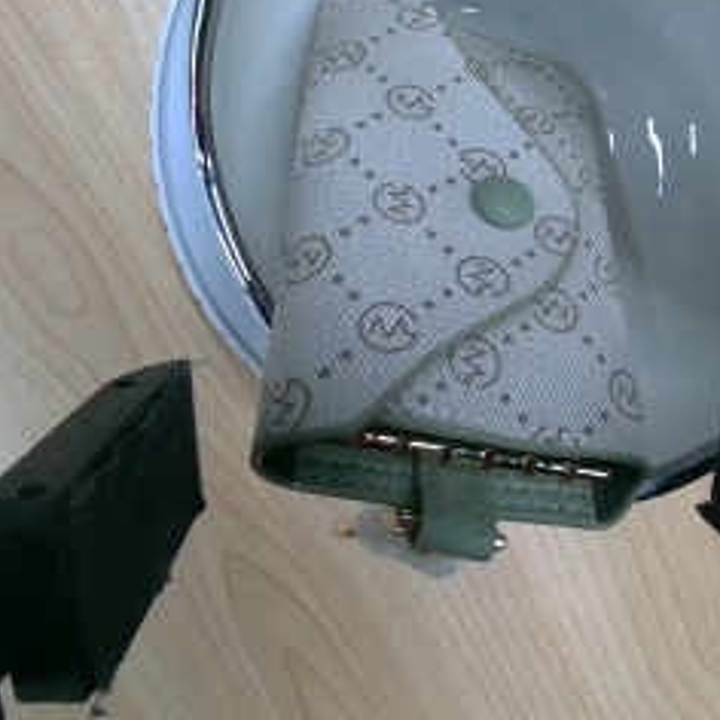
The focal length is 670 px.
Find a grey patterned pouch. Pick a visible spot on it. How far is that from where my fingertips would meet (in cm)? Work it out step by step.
Where the fingertips would meet: at (451, 392), depth ≈ 11.2 cm
Grey patterned pouch: at (450, 407), depth ≈ 9.6 cm
Ahead = object depth - fingertip depth = 9.6 - 11.2 = -1.6 cm
Right of the fingertips ≈ -0.1 cm
Down from the fingertips ≈ 0.1 cm
Straight-line distance = sqrt(ahead^2 + right^2 + down^2) = sqrt((-1.6)^2 + (-0.1)^2 + 0.1^2) = 1.6 cm
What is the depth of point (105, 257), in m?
0.172
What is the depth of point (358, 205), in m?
0.104
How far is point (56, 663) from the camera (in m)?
0.067
